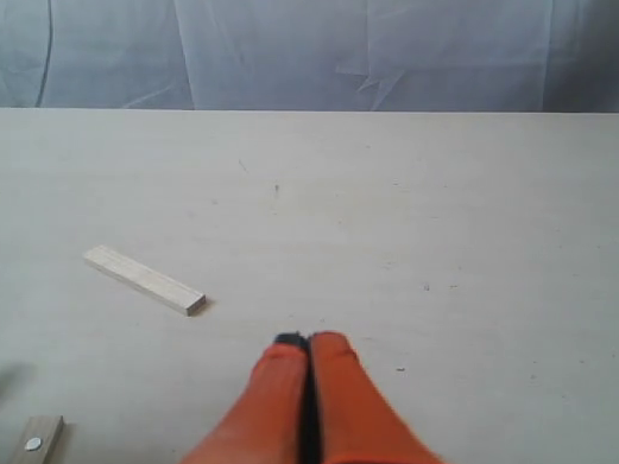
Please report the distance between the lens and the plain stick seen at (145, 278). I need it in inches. 16.4
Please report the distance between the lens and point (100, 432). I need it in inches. 12.7
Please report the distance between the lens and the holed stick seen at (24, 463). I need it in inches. 12.1
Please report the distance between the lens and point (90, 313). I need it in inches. 15.8
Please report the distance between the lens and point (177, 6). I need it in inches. 28.5
